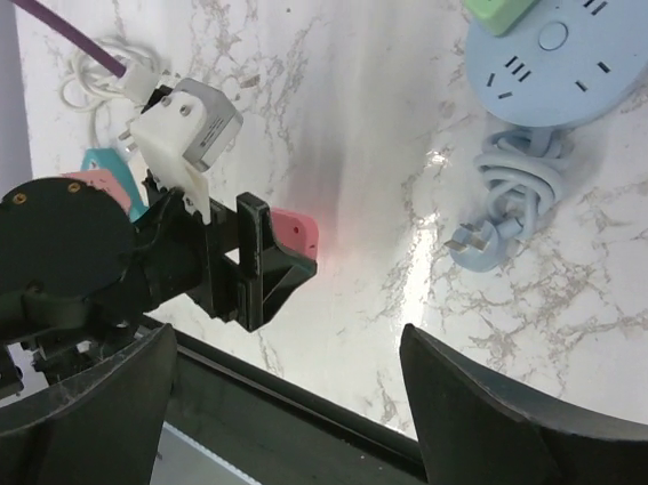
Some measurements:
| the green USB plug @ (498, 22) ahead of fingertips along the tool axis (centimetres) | 18.3 |
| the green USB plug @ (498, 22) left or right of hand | right |
